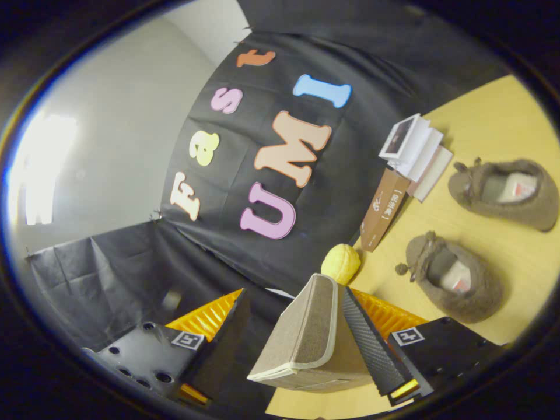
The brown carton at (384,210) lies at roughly 50.7 centimeters from the camera.
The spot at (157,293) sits 70.5 centimeters from the camera.
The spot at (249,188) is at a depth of 111.6 centimeters.
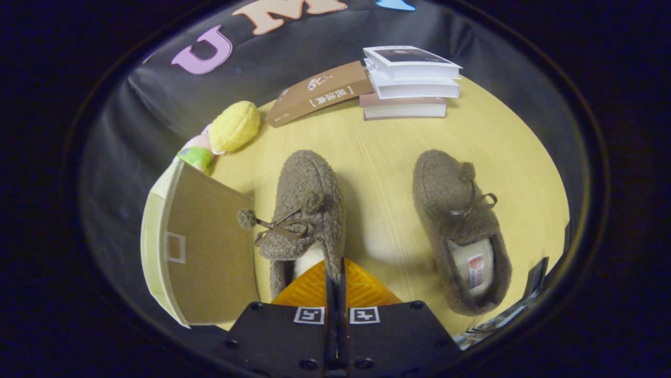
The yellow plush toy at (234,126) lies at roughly 34.0 centimeters from the camera.
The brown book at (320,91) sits 30.7 centimeters from the camera.
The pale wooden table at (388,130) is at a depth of 29.4 centimeters.
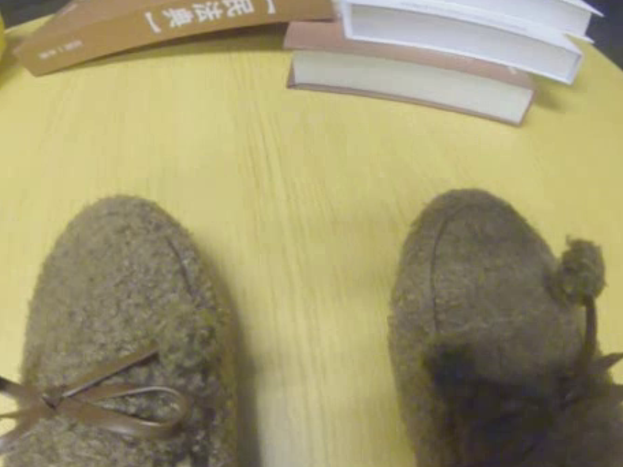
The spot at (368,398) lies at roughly 18.6 centimeters from the camera.
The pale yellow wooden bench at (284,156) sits 27.4 centimeters from the camera.
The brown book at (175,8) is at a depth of 30.0 centimeters.
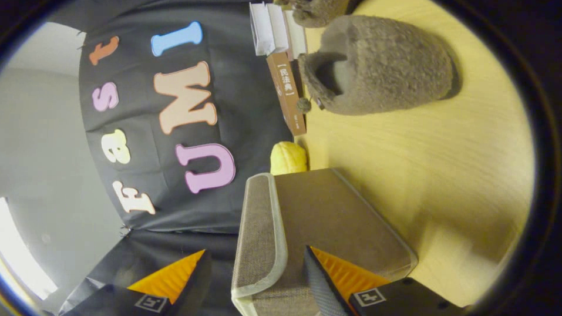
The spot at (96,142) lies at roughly 90.0 centimeters from the camera.
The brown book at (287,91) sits 50.4 centimeters from the camera.
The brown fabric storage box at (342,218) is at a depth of 19.0 centimeters.
